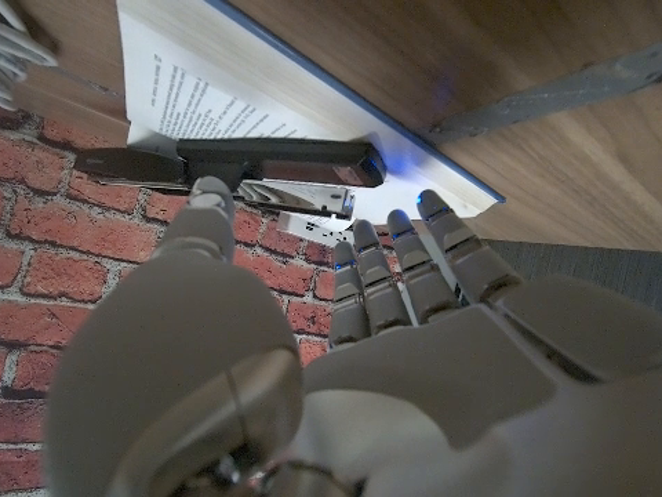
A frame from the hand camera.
Can you tell if point (523,133) is more than 93 mm away from the camera? Return a boolean.
true
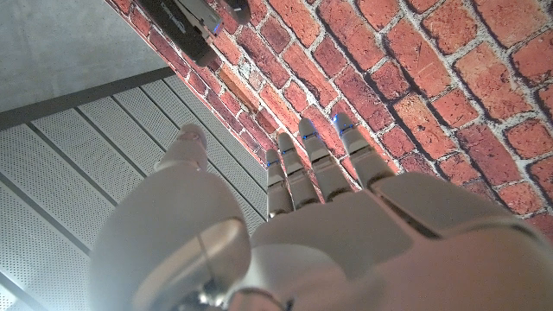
Can you tell if point (189,53) is more than 70 mm away from the camera? Return a boolean.
true
